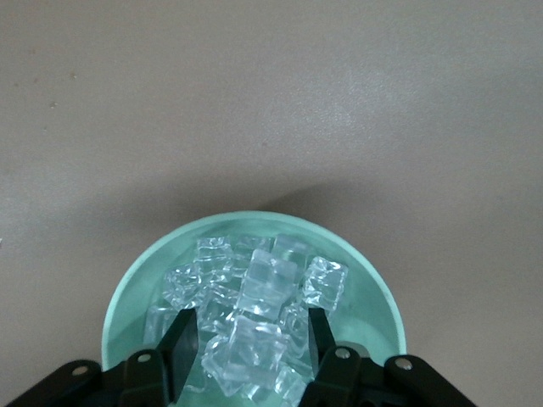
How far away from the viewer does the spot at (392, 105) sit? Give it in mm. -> 180
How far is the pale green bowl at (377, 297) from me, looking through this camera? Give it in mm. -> 157
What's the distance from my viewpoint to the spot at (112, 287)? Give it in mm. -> 200
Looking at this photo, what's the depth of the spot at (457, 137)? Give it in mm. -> 182
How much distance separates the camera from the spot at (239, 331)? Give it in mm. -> 172
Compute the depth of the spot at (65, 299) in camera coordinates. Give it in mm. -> 201
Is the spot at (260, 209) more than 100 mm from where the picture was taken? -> yes
